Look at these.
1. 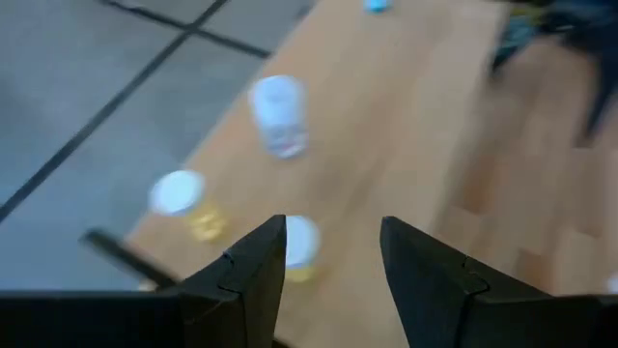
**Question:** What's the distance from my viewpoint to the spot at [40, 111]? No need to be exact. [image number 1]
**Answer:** 1.6 m

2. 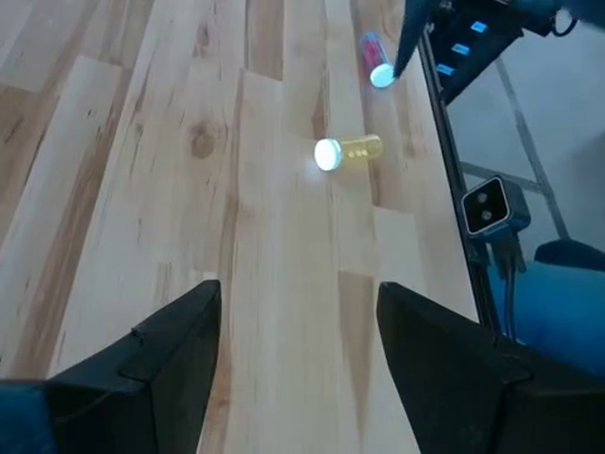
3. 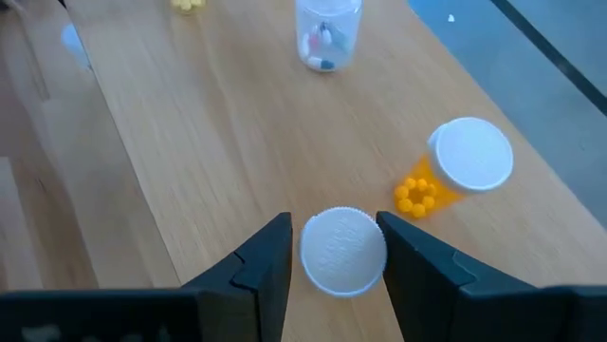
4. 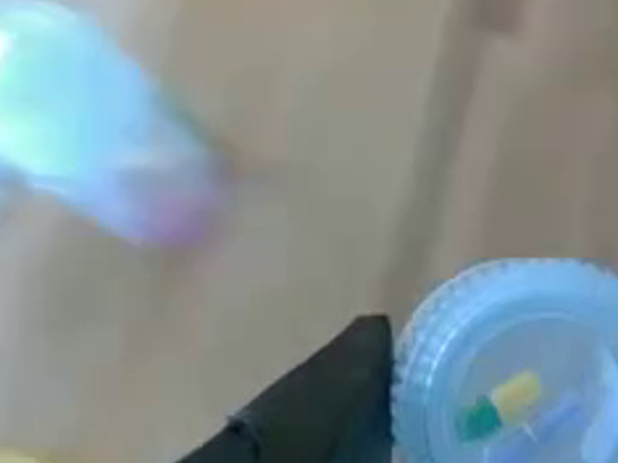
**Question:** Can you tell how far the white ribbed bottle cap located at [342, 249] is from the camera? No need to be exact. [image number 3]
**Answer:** 0.1 m

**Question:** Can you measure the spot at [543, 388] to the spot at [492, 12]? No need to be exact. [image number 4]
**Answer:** 0.3 m

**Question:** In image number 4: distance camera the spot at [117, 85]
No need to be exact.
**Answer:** 0.2 m

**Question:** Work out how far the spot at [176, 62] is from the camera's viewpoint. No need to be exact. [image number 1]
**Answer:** 1.8 m

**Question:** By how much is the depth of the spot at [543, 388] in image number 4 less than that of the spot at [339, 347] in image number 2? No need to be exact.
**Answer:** 0.2 m

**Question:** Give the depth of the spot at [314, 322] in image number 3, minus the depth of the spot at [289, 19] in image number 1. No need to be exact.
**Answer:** -1.7 m

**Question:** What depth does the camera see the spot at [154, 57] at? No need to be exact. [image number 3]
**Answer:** 0.2 m

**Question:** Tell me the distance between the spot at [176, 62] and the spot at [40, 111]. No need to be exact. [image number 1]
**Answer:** 0.7 m

